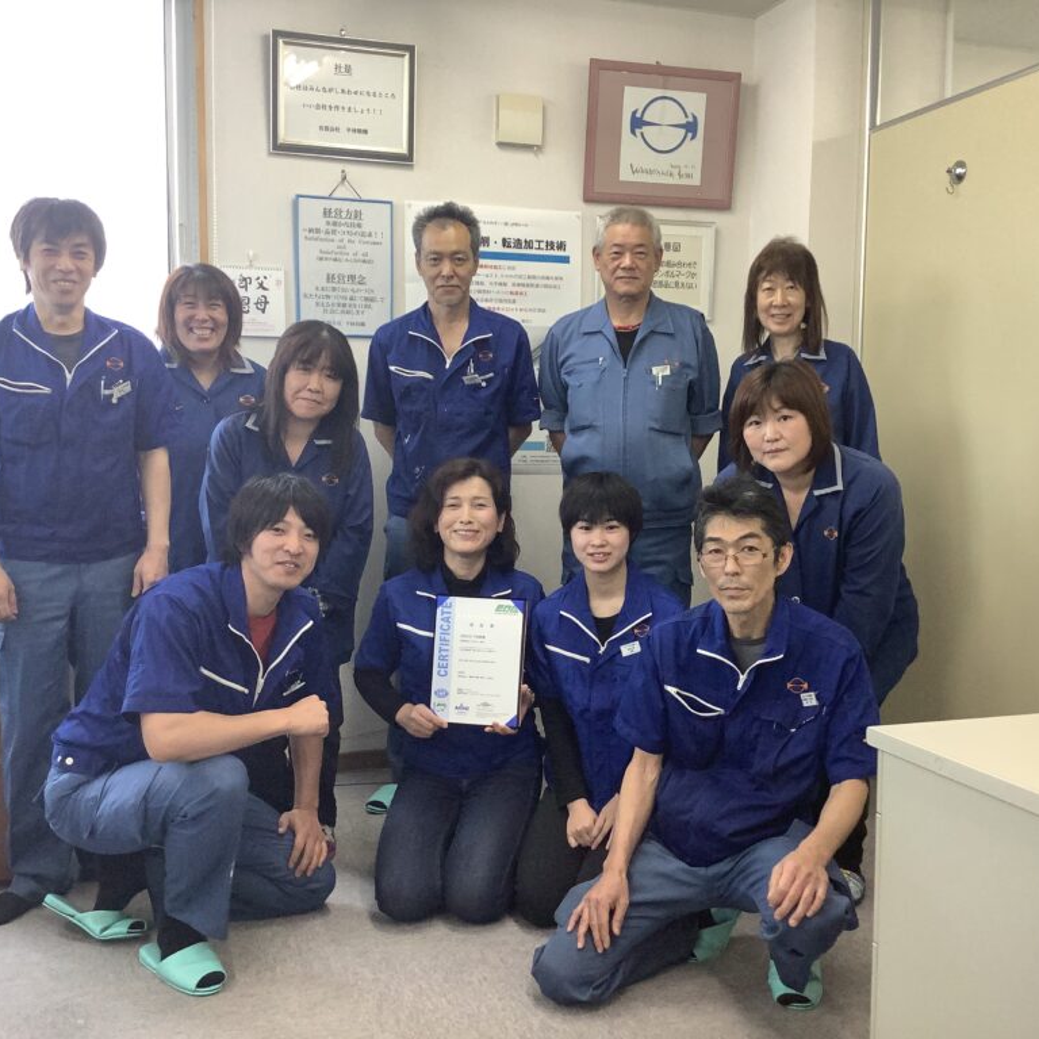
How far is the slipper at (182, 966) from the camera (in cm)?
252.3
